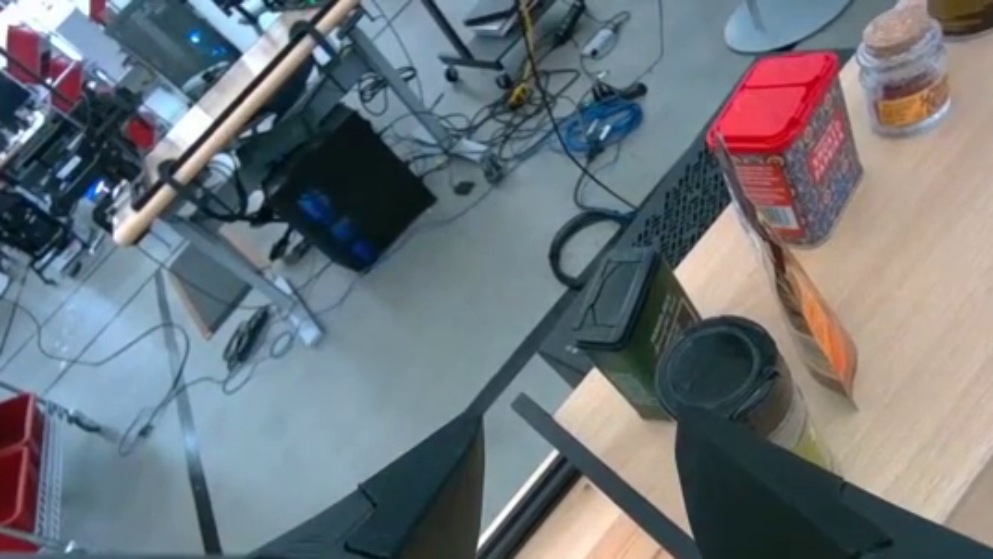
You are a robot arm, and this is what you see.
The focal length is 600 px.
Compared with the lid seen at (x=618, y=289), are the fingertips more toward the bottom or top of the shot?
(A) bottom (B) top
(A)
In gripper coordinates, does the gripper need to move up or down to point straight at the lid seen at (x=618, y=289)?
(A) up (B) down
(B)
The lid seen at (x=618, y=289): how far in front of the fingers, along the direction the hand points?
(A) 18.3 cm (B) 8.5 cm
(A)
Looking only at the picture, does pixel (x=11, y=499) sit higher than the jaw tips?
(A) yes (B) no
(B)
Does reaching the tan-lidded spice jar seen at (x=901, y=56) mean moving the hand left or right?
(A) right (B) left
(A)
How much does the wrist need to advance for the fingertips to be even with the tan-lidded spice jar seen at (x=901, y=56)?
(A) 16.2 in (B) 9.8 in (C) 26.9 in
(B)
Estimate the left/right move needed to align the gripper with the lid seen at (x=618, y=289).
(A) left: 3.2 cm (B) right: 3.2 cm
(B)
